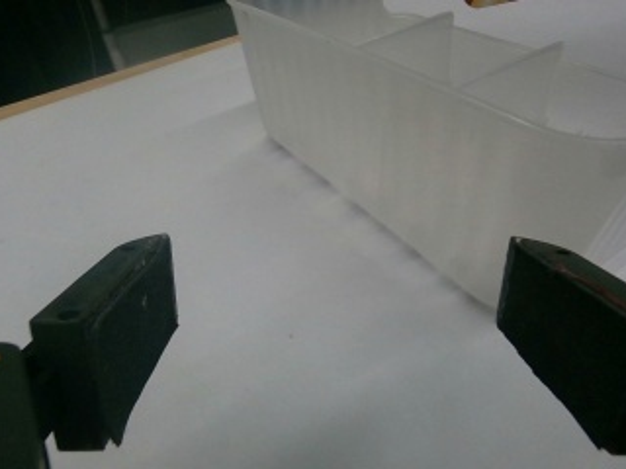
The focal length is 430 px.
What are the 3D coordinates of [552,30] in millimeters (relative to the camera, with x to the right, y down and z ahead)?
(232, -199, 418)

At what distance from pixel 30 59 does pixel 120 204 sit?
1.461 metres

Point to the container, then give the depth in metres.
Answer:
(460, 155), 0.162 metres

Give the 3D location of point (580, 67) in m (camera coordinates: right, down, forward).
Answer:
(0.144, -0.091, 0.233)

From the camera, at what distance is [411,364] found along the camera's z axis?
0.587 ft

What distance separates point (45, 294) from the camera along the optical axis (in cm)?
21.5

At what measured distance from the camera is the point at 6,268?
0.230 metres

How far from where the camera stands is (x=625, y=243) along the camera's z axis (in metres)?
0.190

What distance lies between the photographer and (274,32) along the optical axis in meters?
0.229

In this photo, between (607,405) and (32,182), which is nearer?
(607,405)

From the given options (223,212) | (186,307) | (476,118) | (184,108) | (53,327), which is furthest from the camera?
(184,108)

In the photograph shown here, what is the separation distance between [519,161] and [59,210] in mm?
261

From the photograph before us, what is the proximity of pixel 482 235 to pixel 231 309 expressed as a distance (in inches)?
4.61

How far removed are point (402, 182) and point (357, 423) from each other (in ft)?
0.350

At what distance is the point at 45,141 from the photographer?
1.081 ft

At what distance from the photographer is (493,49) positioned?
0.268 meters

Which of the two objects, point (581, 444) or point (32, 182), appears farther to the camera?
point (32, 182)

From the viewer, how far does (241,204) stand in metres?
0.260
